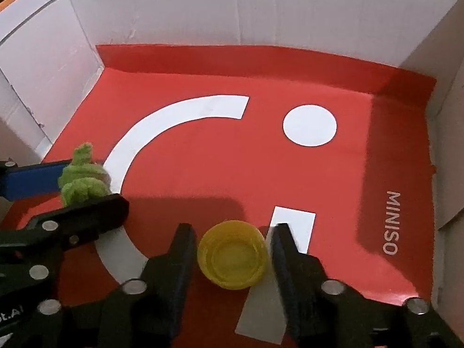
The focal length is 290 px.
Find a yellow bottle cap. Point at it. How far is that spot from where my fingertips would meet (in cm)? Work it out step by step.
Where the fingertips would meet: pixel (233, 238), depth ≈ 12.9 cm
Yellow bottle cap: pixel (232, 254), depth ≈ 12.2 cm
Forward = object depth − fingertip depth = 12.2 − 12.9 = -0.7 cm
Right of the fingertips ≈ -0.1 cm
Down from the fingertips ≈ 0.6 cm
Total distance = √(forward² + right² + down²) = √((-0.7)² + (-0.1)² + 0.6²) = 0.9 cm
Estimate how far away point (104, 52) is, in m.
0.216
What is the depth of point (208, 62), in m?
0.196
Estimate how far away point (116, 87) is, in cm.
21.7
